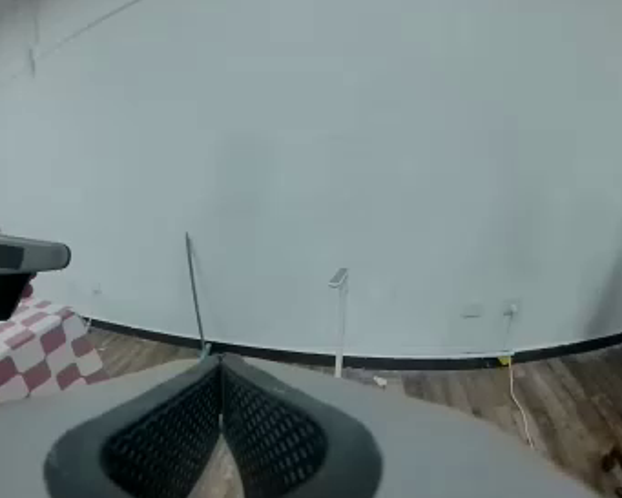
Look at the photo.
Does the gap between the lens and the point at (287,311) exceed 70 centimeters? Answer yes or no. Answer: yes
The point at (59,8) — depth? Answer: 89.6 centimeters from the camera.
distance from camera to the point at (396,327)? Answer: Somewhere near 141.5 centimeters.
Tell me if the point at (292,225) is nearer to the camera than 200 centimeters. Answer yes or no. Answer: yes
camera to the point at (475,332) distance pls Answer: I'd estimate 139.1 centimeters.
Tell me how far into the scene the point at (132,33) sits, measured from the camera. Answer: Roughly 99.7 centimeters.
